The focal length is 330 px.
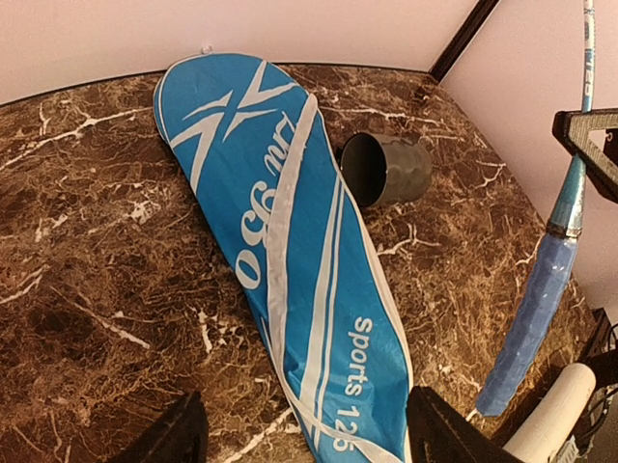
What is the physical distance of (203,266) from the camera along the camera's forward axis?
1.035 feet

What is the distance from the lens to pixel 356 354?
25.8cm

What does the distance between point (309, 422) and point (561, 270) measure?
223 millimetres

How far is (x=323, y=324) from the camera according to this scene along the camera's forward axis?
26.3 cm

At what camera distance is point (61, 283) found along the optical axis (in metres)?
0.257

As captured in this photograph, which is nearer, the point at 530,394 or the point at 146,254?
the point at 146,254

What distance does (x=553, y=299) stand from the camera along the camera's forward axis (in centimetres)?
17.0

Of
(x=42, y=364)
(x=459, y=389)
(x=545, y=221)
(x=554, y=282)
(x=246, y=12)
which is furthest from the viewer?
(x=545, y=221)

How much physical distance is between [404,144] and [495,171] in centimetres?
36.0

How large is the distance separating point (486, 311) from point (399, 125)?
1.114 ft

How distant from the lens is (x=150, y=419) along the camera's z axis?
230 mm

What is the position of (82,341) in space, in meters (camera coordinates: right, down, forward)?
(-0.195, 0.097, 0.240)

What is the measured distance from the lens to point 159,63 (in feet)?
1.480

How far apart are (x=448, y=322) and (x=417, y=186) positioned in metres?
0.172

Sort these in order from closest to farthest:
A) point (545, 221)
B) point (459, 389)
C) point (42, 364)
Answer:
point (42, 364)
point (459, 389)
point (545, 221)

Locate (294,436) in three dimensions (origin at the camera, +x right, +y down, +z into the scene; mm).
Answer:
(-6, 183, 260)

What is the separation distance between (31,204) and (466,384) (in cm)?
54.3

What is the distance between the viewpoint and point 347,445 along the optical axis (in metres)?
0.243

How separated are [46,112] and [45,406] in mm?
365

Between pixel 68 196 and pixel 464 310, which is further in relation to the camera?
pixel 464 310

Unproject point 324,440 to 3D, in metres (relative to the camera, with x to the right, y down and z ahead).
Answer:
(0.020, 0.175, 0.241)

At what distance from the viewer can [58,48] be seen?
0.330m

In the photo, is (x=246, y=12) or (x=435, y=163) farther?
(x=435, y=163)
